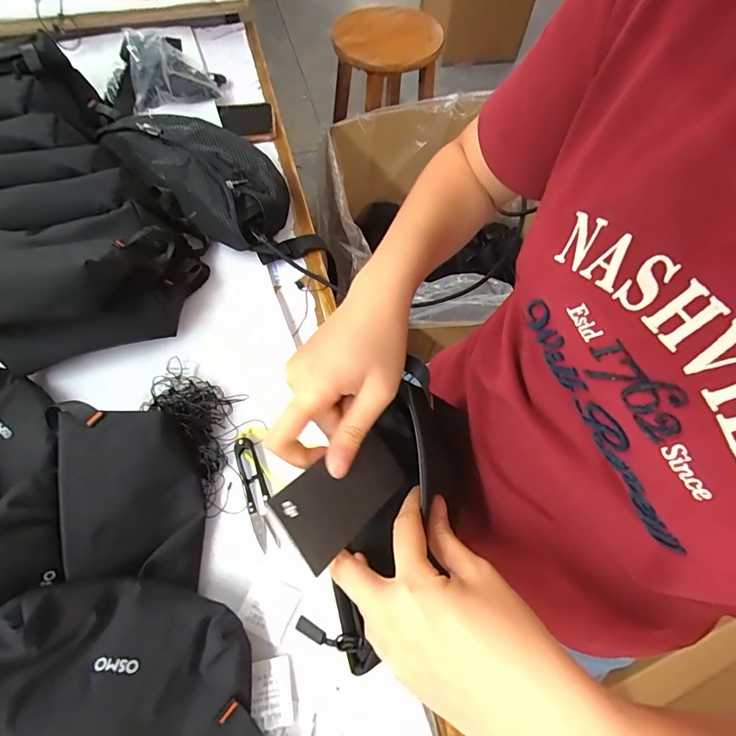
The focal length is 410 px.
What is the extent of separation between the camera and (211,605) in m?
0.31

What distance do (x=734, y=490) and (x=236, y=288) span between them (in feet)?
1.51

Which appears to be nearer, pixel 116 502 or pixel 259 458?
pixel 116 502

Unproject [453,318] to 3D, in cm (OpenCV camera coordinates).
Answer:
(14.0, -8.1, 66.5)

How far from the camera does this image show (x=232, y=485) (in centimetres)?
37.7

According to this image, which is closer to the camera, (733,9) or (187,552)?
(733,9)

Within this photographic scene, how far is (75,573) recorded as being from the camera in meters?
0.30

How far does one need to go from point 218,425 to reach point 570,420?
312mm

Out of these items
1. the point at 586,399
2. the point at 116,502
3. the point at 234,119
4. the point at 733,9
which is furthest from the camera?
the point at 234,119

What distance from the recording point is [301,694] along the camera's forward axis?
31.1cm

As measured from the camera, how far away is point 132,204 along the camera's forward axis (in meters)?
0.43

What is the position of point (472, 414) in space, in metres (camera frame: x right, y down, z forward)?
(0.079, 0.035, 0.308)

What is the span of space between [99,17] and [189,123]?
0.999 feet

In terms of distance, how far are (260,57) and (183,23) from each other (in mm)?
156

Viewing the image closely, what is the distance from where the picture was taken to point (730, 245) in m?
0.17

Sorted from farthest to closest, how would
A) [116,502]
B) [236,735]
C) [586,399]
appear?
[116,502]
[236,735]
[586,399]

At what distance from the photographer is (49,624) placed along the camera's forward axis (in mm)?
265

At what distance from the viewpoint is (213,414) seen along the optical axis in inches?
15.64

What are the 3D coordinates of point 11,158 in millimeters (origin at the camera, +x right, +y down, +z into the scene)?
(-375, -221, 428)

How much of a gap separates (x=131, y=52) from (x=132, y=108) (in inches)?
2.64

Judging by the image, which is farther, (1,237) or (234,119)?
(234,119)

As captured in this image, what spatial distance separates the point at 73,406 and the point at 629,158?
0.43m

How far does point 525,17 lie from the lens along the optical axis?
196.2cm
